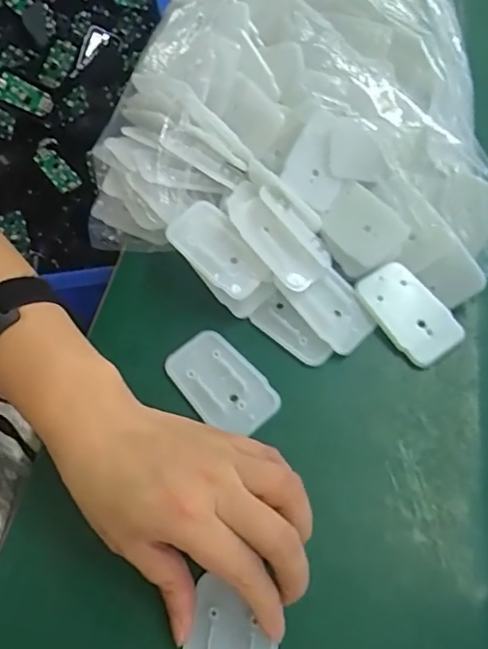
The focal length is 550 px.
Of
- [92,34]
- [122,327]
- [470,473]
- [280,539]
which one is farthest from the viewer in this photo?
[92,34]

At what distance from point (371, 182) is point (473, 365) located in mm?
141

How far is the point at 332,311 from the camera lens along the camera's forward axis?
367 millimetres

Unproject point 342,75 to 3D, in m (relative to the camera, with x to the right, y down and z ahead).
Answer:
(0.068, -0.172, 0.369)

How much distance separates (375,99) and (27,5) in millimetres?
555

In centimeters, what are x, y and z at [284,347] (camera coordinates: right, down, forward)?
(2.6, 1.4, 36.3)

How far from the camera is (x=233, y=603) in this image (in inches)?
11.54

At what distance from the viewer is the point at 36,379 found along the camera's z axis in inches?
11.28

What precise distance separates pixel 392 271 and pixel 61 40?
539 millimetres

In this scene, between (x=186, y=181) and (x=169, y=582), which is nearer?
(x=169, y=582)

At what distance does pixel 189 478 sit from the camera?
0.266 metres

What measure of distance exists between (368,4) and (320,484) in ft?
1.129

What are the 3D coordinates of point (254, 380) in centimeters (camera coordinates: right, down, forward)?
(0.6, 3.4, 35.1)

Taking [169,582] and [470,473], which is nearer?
[169,582]

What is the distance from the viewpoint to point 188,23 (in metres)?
0.420

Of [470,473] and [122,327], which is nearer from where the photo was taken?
[470,473]

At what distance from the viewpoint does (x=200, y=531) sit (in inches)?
10.16

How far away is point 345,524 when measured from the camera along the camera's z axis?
1.044 feet

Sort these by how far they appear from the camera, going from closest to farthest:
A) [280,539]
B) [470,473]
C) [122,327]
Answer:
[280,539] < [470,473] < [122,327]

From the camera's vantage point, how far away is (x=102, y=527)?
0.909 feet

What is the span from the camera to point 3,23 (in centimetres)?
68.9

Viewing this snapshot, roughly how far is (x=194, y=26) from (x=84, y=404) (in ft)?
1.008

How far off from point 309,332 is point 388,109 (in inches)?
6.18
